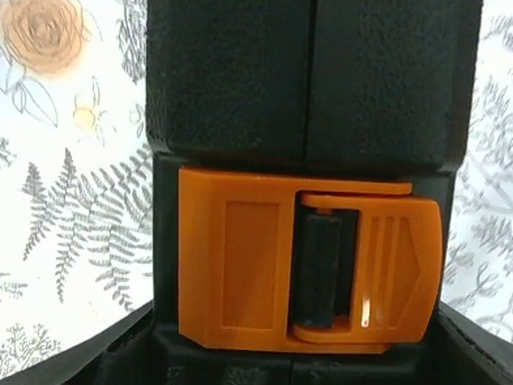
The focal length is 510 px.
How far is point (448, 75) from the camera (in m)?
0.104
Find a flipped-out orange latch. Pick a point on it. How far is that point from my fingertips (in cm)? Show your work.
Where the fingertips would meet: at (293, 304), depth ≈ 14.9 cm
Flipped-out orange latch: at (236, 215), depth ≈ 10.4 cm
Forward = object depth - fingertip depth = 10.4 - 14.9 = -4.5 cm
Right of the fingertips ≈ -1.1 cm
Down from the fingertips ≈ -2.4 cm
Straight-line distance = √(forward² + right² + down²) = √((-4.5)² + (-1.1)² + (-2.4)²) = 5.2 cm
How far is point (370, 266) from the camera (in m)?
0.107
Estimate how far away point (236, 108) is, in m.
0.104
